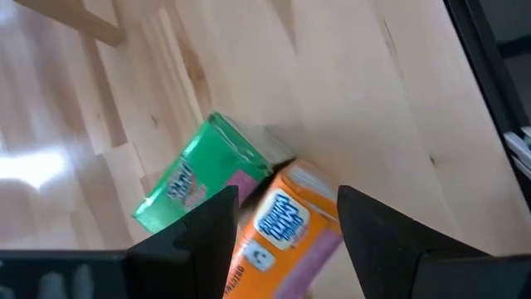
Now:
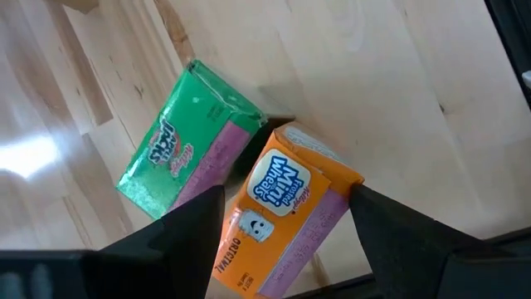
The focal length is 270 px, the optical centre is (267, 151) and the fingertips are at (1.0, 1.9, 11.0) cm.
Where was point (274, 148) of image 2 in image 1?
[279, 187]
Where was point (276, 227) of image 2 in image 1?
[277, 259]
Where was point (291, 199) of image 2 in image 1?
[292, 235]
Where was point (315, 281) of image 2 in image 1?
out of view
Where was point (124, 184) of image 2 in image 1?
[141, 213]
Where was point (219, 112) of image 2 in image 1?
[232, 161]
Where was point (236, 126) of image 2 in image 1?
[246, 174]
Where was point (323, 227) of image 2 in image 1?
[319, 262]
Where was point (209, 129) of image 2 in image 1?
[222, 174]
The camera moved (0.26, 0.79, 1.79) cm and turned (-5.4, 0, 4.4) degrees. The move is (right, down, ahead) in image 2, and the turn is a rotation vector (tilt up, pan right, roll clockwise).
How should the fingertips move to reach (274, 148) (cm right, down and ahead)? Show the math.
Same point in image 1: (279, 187)
Lens distortion: small, but there's too little parallax to triangulate reliably
Depth ≈ 10.2 cm
Right of the camera = (x - centre x) × depth / focal length = (274 - 267) × 10.2 / 270 = 0.3 cm
Down from the camera = (y - centre y) × depth / focal length = (148 - 151) × 10.2 / 270 = -0.1 cm
Offset = (right, down, depth) - fingertips = (0.3, -0.1, 10.2) - (1.0, 1.9, 11.0) = (-0.7, -2.0, -0.8) cm
Is that point where the fingertips would close? no
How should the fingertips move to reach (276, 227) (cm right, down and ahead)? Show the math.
Same point in image 1: (277, 259)
Lens distortion: small
Without the rotation = (277, 259) rotated by (5.4, 0, -4.4) degrees = (284, 229)
Disparity in x = 284 - 276 = 8 px, too small to triangulate
Depth ≈ 10.6 cm
Right of the camera = (x - centre x) × depth / focal length = (276 - 267) × 10.6 / 270 = 0.4 cm
Down from the camera = (y - centre y) × depth / focal length = (227 - 151) × 10.6 / 270 = 3.0 cm
Offset = (right, down, depth) - fingertips = (0.4, 3.0, 10.6) - (1.0, 1.9, 11.0) = (-0.6, 1.1, -0.4) cm
Is that point where the fingertips would close? yes
